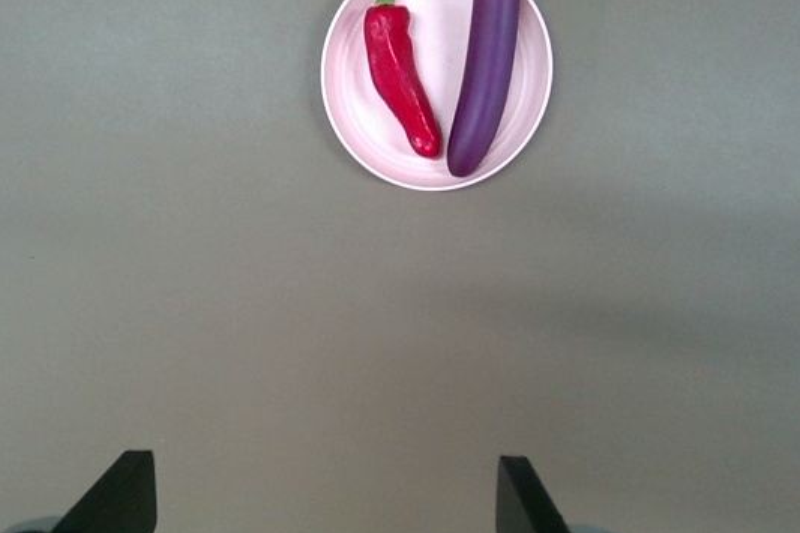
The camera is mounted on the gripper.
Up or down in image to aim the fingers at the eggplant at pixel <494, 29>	Up.
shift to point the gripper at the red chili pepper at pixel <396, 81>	Right by 3.8 cm; up by 19.1 cm.
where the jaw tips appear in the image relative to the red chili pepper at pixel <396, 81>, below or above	Below.
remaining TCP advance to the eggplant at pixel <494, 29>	30.8 cm.
